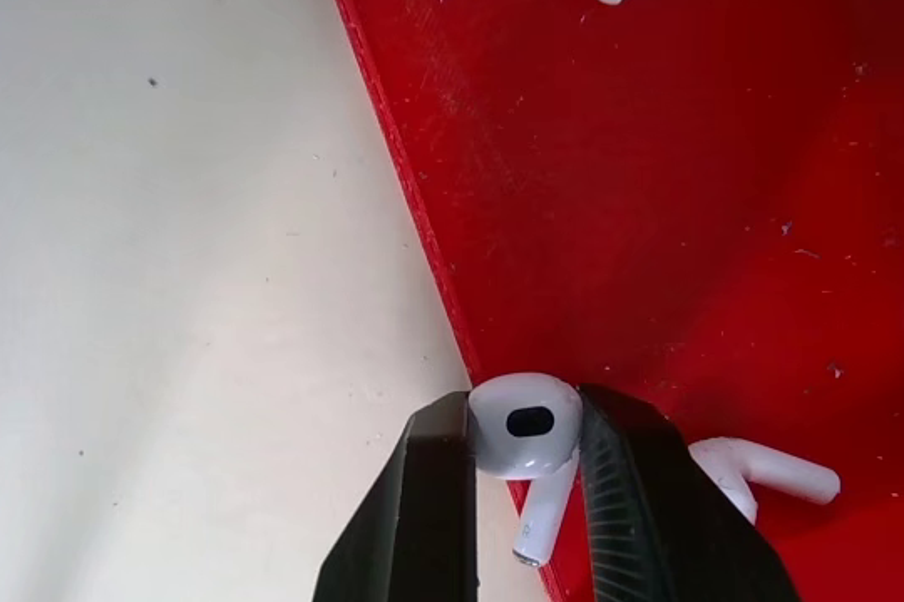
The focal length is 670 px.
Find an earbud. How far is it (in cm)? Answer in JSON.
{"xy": [524, 413], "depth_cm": 9.3}
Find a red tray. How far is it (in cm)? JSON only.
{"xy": [732, 196], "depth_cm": 10.1}
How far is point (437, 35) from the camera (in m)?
0.09
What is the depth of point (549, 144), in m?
0.10
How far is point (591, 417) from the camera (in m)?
0.09
